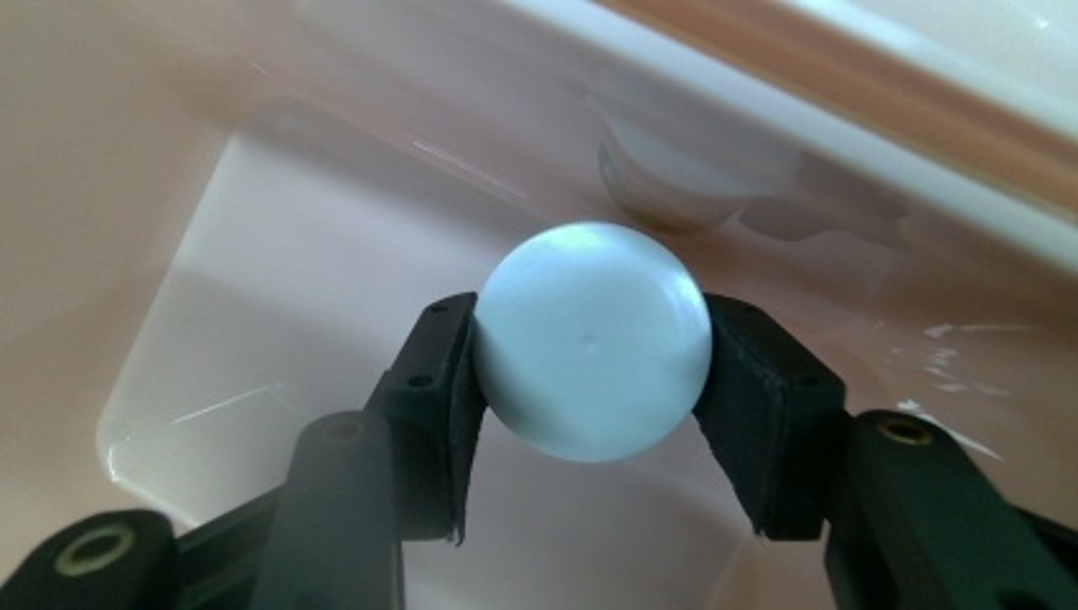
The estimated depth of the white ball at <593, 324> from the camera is 3.2in.
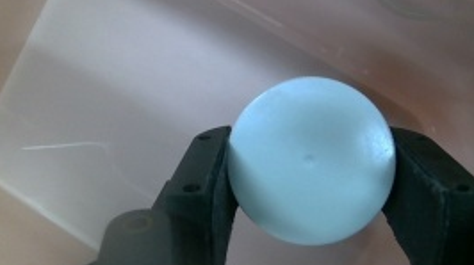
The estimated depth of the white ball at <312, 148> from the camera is 3.3in.
